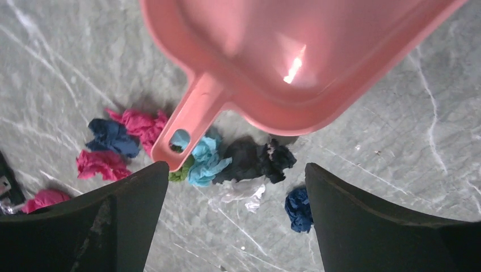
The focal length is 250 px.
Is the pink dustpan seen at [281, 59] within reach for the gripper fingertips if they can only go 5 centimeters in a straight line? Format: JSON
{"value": false}
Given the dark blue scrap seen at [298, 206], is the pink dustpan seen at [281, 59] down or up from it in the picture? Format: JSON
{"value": "up"}
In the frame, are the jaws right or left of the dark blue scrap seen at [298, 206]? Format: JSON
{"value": "left"}
